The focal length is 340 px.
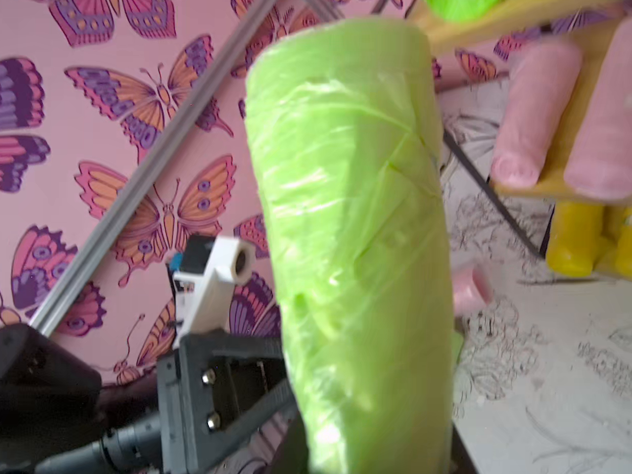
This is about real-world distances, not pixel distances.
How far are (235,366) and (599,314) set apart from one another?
1.263ft

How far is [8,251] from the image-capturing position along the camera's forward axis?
22.55 inches

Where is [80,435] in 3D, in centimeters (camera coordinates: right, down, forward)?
(-14.0, 11.1, 24.6)

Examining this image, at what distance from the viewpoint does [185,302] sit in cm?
27.2

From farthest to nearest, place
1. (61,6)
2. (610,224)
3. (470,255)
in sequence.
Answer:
(61,6) → (470,255) → (610,224)

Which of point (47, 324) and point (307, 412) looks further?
point (47, 324)

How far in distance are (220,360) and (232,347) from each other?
12 mm

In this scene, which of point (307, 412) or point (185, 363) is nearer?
point (307, 412)

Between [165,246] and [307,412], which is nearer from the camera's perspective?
[307,412]

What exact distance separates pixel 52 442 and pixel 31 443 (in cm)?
1.0

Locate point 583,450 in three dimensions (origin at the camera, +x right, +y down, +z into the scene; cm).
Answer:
(26.5, 19.7, 32.2)

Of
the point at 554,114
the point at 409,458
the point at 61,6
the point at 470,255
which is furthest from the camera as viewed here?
the point at 61,6

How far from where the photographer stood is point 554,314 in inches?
15.19

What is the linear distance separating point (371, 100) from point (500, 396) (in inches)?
17.54

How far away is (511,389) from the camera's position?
39.3 centimetres

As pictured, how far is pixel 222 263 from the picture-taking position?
0.896 ft

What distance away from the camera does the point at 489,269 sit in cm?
47.6

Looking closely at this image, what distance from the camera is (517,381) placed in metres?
0.391

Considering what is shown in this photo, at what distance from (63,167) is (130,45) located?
210 millimetres

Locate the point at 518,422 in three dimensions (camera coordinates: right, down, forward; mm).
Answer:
(229, 194, 375)

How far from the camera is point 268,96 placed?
7.5 centimetres

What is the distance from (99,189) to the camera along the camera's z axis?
611 mm

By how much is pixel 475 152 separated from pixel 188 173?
529mm
